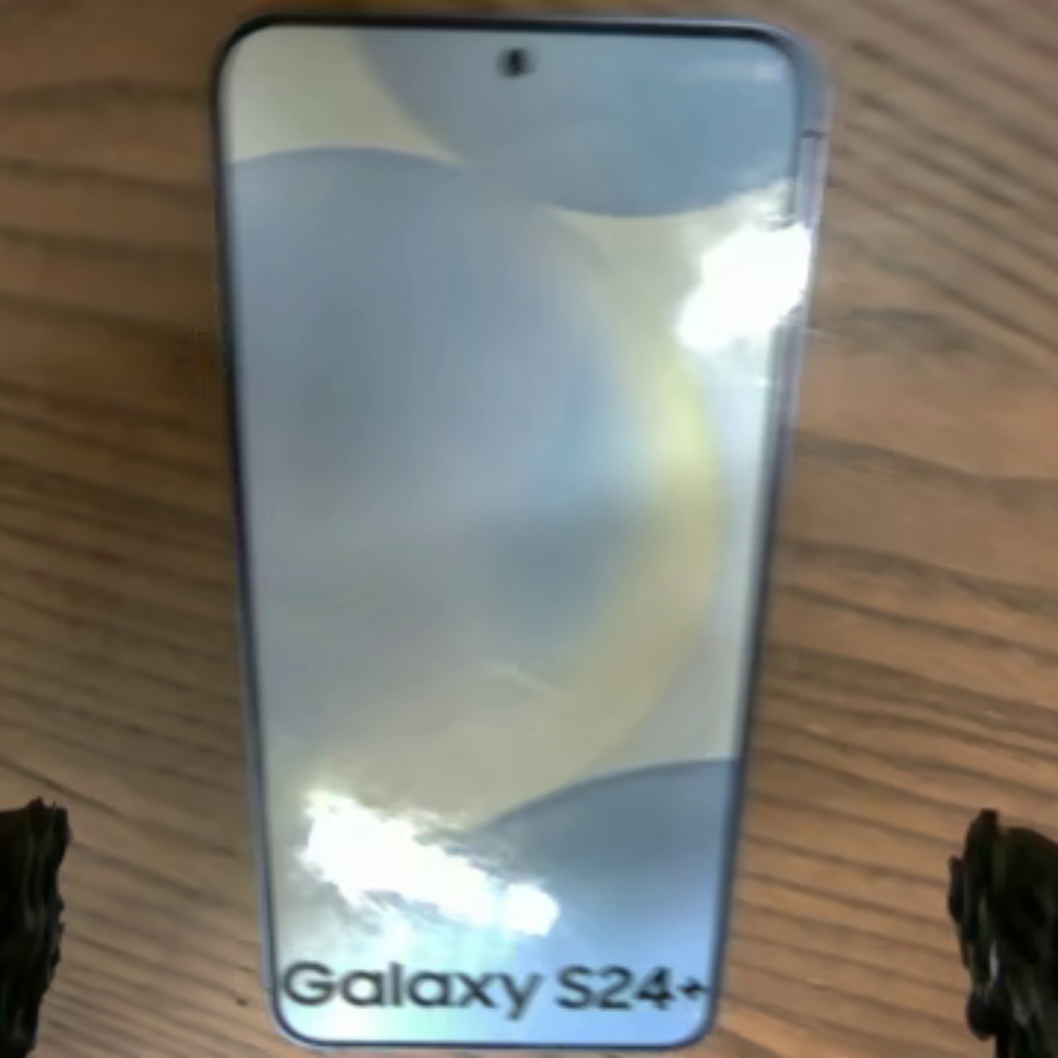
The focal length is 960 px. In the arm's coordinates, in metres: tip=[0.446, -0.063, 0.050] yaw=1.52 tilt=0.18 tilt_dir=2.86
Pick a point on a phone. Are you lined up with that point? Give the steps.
Phone: pixel (504, 501)
Where the gripper would land: (500, 676)
Error right in the picture ~ 0.001 m
Error up in the picture ~ 0.026 m
Picture right, in the arm's axes = (cos(yaw), sin(yaw)) = (cos(1.52), sin(1.52)) = (0.051, 0.999)
Picture up, in the arm's axes = (-sin(yaw), cos(yaw)) = (-0.999, 0.051)
Move = error right * picture right + error up * picture up = 0.001 * (0.051, 0.999) + 0.026 * (-0.999, 0.051) = (-0.026, 0.002) m
Goal = tip + move = (0.446, -0.063) + (-0.026, 0.002) = (0.420, -0.061) m
Distance to move = sqrt((-0.026)**2 + 0.002**2) = 0.026 m
Lined up (within 0.02 m)? 0.026 >= 0.02, so no
